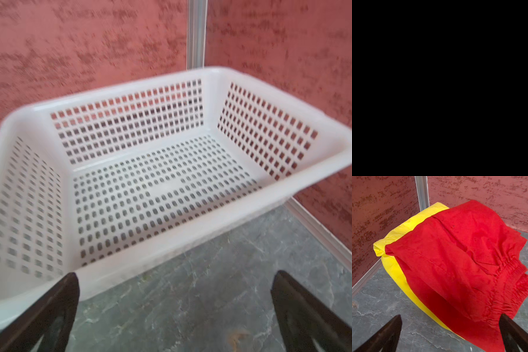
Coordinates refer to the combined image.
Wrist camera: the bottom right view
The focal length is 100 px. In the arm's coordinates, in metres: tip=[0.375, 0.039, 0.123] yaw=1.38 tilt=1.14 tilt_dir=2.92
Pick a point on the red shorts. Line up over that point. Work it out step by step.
Red shorts: pixel (462, 267)
Going straight down, the gripper lands at: (445, 333)
Error right in the image ≈ 0.026 m
Error up in the image ≈ 0.082 m
Image right, in the arm's axes = (cos(yaw), sin(yaw)) = (cos(1.38), sin(1.38)) = (0.190, 0.982)
Image up, in the arm's axes = (-sin(yaw), cos(yaw)) = (-0.982, 0.190)
Move = error right × image right + error up × image up = 0.026 × (0.190, 0.982) + 0.082 × (-0.982, 0.190) = (-0.076, 0.041) m
New position = tip + move = (0.375, 0.039) + (-0.076, 0.041) = (0.299, 0.080) m
Length of the move = √((-0.076)² + 0.041²) = 0.086 m
Lined up to begin with (within 0.02 m)? 0.086 ≥ 0.02, so no
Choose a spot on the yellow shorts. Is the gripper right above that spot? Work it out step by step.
Yellow shorts: pixel (393, 267)
Going straight down, the gripper lands at: (445, 333)
Error right in the image ≈ -0.116 m
Error up in the image ≈ 0.109 m
Image right, in the arm's axes = (cos(yaw), sin(yaw)) = (cos(1.38), sin(1.38)) = (0.190, 0.982)
Image up, in the arm's axes = (-sin(yaw), cos(yaw)) = (-0.982, 0.190)
Move = error right × image right + error up × image up = -0.116 × (0.190, 0.982) + 0.109 × (-0.982, 0.190) = (-0.129, -0.093) m
New position = tip + move = (0.375, 0.039) + (-0.129, -0.093) = (0.246, -0.054) m
Length of the move = √((-0.129)² + (-0.093)²) = 0.159 m
Lined up (within 0.02 m)? 0.159 ≥ 0.02, so no
